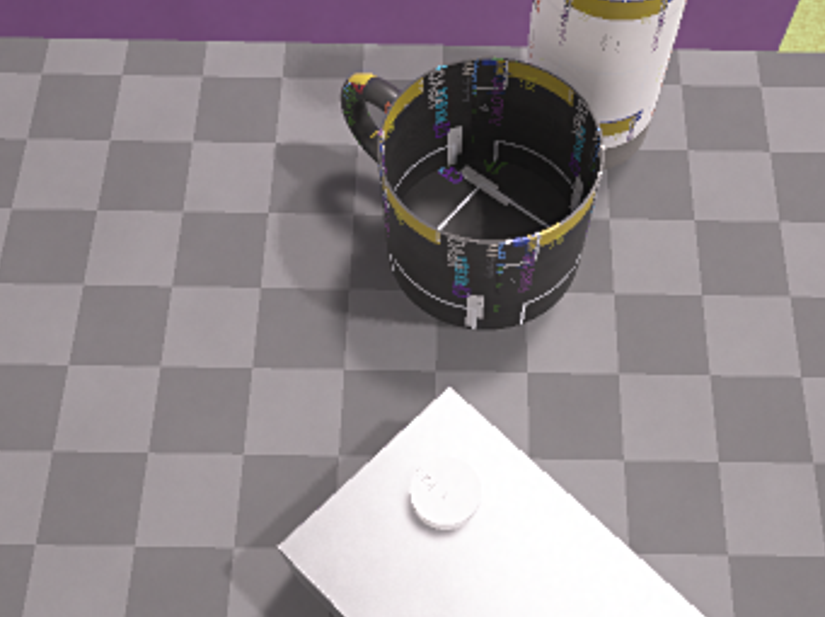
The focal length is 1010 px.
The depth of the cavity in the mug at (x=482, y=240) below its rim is 6.0 centimeters.
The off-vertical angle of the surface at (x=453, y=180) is 89°.
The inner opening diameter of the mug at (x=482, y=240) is 7.7 centimeters.
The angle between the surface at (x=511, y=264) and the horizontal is 90°.
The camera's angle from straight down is 28°.
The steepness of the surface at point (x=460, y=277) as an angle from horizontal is 90°.
